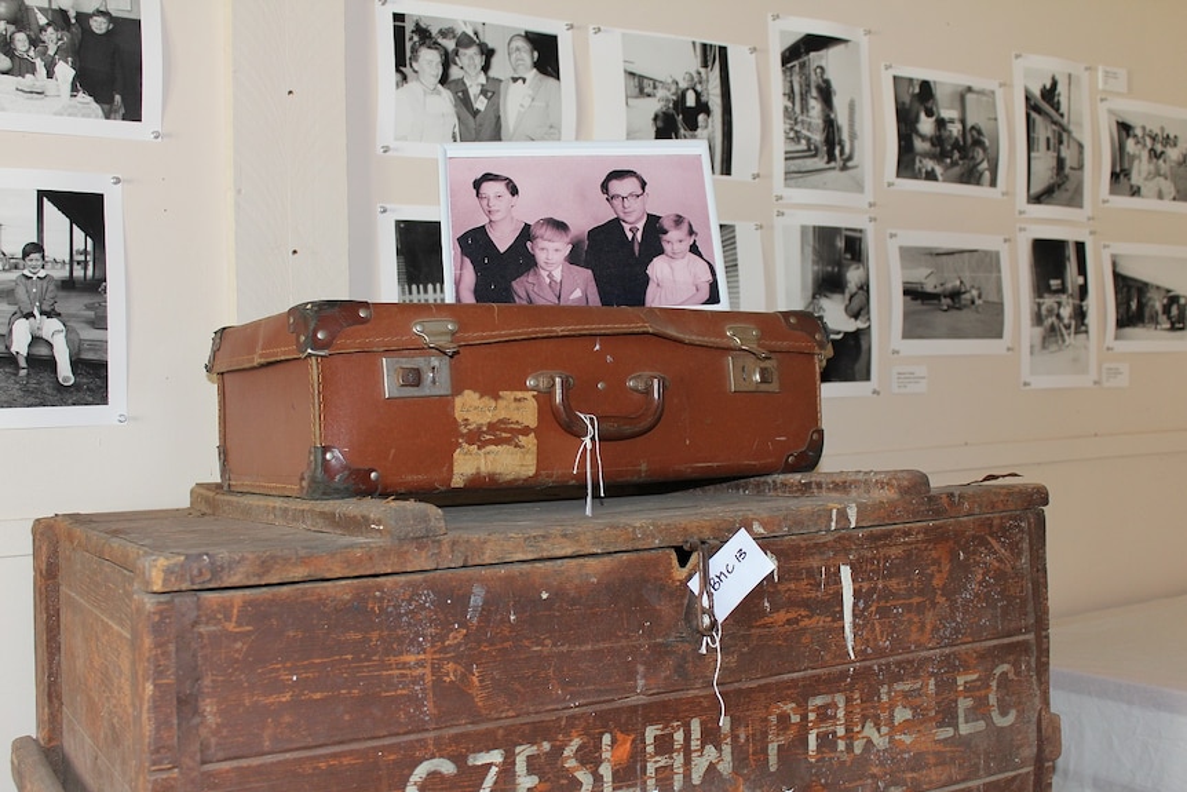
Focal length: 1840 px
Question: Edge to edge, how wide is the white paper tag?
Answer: 0.05 meters

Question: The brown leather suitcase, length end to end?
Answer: 0.59 meters

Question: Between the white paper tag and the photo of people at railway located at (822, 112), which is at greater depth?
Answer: The photo of people at railway

